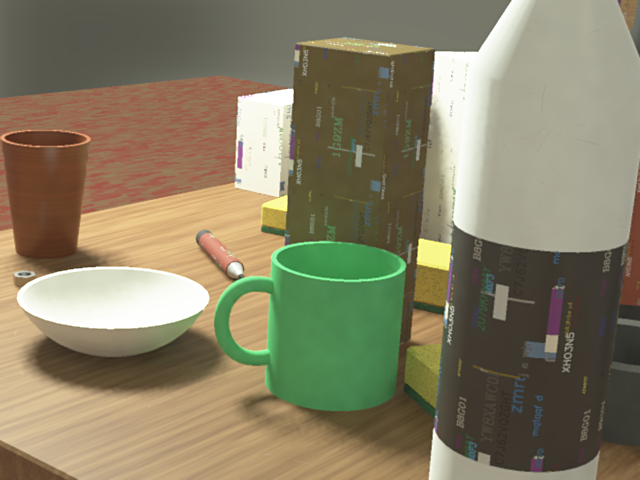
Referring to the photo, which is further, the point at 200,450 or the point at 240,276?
the point at 240,276

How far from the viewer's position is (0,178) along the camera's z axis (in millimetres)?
4362

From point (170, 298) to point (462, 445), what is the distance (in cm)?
33.3

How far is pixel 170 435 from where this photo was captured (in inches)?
27.22

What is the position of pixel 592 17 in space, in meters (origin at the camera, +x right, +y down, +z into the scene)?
(0.126, -0.103, 0.541)

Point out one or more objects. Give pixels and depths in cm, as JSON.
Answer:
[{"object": "cup", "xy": [45, 190], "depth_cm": 98.4}, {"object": "box", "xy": [360, 148], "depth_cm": 78.5}]

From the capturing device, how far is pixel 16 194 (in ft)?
3.25

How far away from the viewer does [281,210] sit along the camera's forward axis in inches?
43.93

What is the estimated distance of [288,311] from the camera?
2.408 ft

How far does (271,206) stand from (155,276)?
26.1 centimetres

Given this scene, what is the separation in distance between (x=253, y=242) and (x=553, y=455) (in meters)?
0.55

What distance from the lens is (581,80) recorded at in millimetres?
534

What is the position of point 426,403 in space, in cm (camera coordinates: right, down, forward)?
(6.8, 10.4, 74.5)

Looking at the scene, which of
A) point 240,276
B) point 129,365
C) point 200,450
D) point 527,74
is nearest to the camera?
point 527,74

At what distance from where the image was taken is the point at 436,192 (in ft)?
3.43

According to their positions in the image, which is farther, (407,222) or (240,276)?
(240,276)

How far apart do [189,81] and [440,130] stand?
6.07 metres

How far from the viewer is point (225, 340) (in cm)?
74.8
